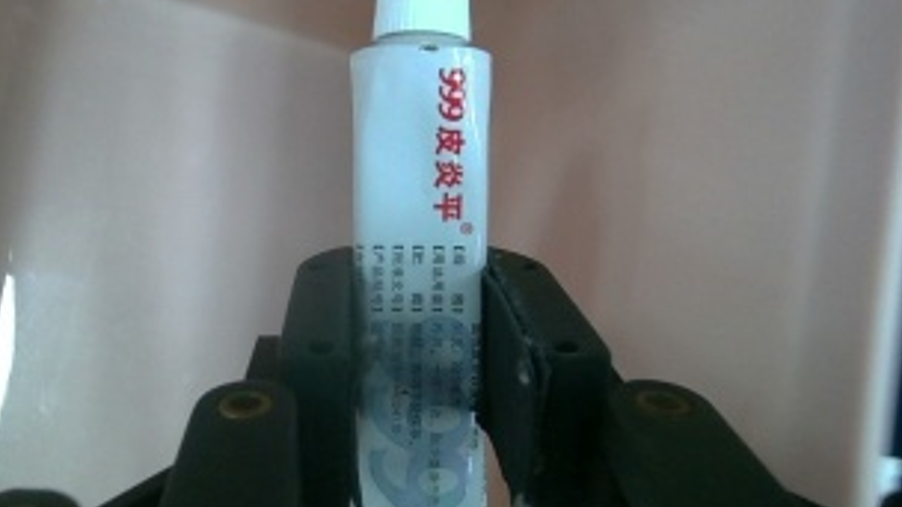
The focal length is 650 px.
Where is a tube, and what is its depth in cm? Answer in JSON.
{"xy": [419, 128], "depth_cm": 9.5}
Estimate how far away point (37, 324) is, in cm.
16.6
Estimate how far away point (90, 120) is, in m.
0.171
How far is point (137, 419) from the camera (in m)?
0.172
